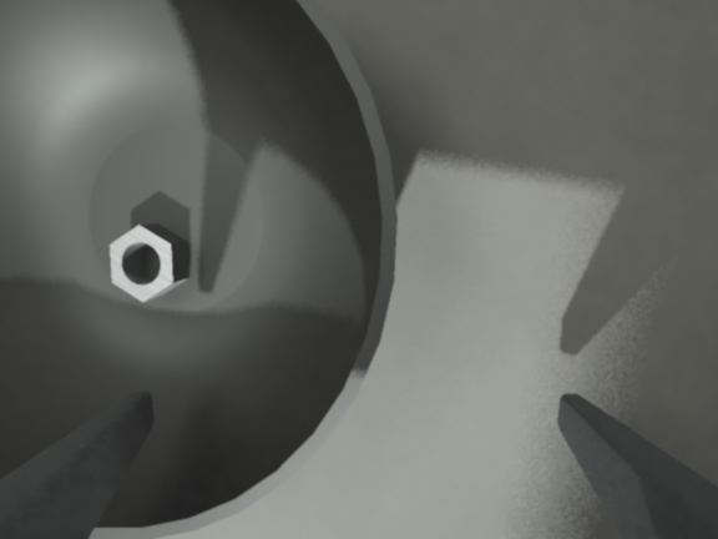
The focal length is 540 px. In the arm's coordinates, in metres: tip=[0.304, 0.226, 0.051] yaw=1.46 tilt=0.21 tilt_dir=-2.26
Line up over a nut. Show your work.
Nut: pixel (132, 263)
Going straight down, the gripper lands at: (370, 376)
Error right in the image ≈ -0.070 m
Error up in the image ≈ 0.032 m
Image right, in the arm's axes = (cos(yaw), sin(yaw)) = (cos(1.46), sin(1.46)) = (0.111, 0.994)
Image up, in the arm's axes = (-sin(yaw), cos(yaw)) = (-0.994, 0.111)
Move = error right × image right + error up × image up = -0.070 × (0.111, 0.994) + 0.032 × (-0.994, 0.111) = (-0.040, -0.066) m
New position = tip + move = (0.304, 0.226) + (-0.040, -0.066) = (0.264, 0.160) m
Length of the move = √((-0.040)² + (-0.066)²) = 0.077 m
Lined up already (within 0.02 m)? 0.077 ≥ 0.02, so no
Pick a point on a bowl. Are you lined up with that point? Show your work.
Bowl: pixel (75, 146)
Going straight down, the gripper lands at: (370, 376)
Error right in the image ≈ -0.091 m
Error up in the image ≈ 0.068 m
Image right, in the arm's axes = (cos(yaw), sin(yaw)) = (cos(1.46), sin(1.46)) = (0.111, 0.994)
Image up, in the arm's axes = (-sin(yaw), cos(yaw)) = (-0.994, 0.111)
Move = error right × image right + error up × image up = -0.091 × (0.111, 0.994) + 0.068 × (-0.994, 0.111) = (-0.078, -0.083) m
New position = tip + move = (0.304, 0.226) + (-0.078, -0.083) = (0.226, 0.143) m
Length of the move = √((-0.078)² + (-0.083)²) = 0.114 m
Lined up (within 0.02 m)? 0.114 ≥ 0.02, so no
